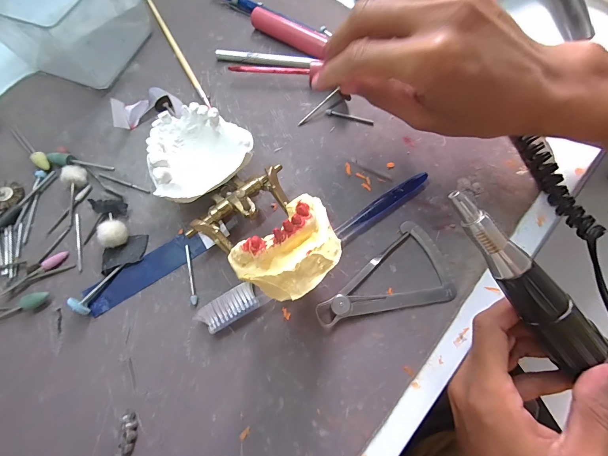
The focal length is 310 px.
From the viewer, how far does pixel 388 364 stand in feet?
0.646

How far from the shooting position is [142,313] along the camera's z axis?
205 mm

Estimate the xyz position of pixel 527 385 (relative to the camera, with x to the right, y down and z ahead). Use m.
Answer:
(0.149, 0.105, 0.204)

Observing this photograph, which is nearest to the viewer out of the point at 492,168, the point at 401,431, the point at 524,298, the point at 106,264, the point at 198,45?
the point at 524,298

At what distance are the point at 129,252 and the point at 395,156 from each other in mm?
214

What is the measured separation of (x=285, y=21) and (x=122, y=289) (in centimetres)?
26.4

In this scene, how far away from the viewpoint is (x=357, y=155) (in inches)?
9.73

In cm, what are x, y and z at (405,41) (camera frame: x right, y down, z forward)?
(5.6, -10.2, 16.7)

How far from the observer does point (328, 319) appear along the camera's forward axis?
0.671 feet

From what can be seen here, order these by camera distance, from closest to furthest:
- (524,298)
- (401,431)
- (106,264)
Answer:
1. (524,298)
2. (401,431)
3. (106,264)

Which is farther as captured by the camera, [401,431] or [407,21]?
[401,431]

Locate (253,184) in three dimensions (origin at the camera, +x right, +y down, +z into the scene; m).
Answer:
(-0.034, -0.029, 0.204)

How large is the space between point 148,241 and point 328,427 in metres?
0.173

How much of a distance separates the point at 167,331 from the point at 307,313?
9.3cm

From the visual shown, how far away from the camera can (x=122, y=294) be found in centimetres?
20.8

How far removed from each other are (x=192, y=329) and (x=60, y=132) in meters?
0.196

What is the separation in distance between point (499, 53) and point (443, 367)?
0.190m

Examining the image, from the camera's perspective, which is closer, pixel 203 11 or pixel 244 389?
pixel 244 389

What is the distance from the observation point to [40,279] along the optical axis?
8.32 inches

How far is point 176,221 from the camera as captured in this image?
0.227 meters

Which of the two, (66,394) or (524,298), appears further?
(66,394)

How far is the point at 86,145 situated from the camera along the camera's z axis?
0.247 meters

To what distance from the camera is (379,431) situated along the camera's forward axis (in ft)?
0.611
